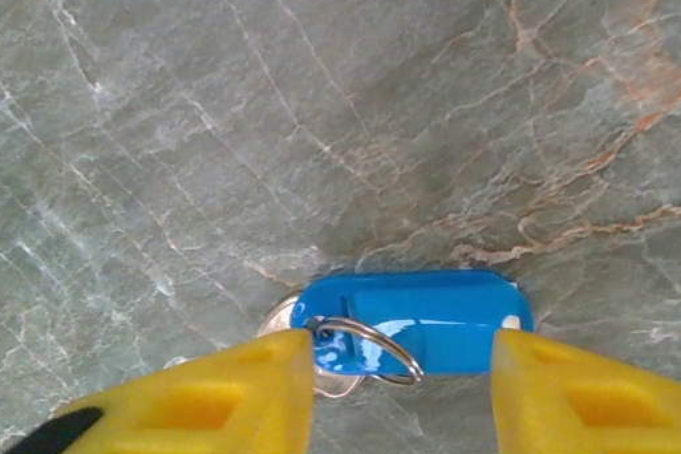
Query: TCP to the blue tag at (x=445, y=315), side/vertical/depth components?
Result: 0.3 inches right, then 0.1 inches up, then 0.3 inches forward
